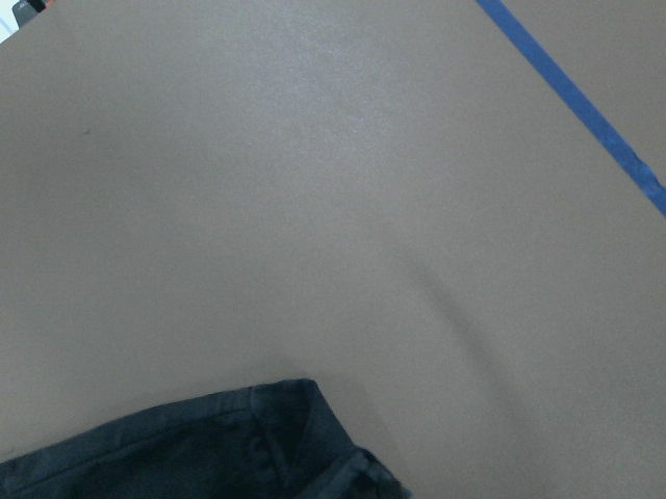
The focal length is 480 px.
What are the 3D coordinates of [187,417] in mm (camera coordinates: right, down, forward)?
(-73, 84, 238)

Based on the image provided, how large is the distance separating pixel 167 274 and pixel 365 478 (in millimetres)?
140

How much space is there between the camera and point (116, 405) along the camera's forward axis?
24.4cm

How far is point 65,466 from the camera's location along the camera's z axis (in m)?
0.24

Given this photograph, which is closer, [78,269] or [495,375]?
[495,375]

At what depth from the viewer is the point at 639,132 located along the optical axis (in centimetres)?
24.2

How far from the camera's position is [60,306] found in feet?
0.84

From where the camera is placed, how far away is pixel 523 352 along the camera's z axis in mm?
232

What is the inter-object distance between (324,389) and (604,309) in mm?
141

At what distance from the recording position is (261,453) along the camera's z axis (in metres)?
0.23

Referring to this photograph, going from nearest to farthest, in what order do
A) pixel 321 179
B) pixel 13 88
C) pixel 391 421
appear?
pixel 391 421
pixel 321 179
pixel 13 88

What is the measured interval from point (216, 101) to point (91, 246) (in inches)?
4.11

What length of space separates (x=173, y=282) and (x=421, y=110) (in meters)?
0.16

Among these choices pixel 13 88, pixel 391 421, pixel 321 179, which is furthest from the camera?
pixel 13 88

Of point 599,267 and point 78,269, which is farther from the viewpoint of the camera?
point 78,269

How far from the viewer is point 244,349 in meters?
0.24

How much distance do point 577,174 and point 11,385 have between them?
311 millimetres

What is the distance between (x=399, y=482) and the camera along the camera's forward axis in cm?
22.1

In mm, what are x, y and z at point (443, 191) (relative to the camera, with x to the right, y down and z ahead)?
(56, -29, 247)

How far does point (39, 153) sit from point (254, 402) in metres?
0.18

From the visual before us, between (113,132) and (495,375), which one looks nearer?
(495,375)

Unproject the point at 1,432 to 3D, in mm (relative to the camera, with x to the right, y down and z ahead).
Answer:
(-172, 96, 248)

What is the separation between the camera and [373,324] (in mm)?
238
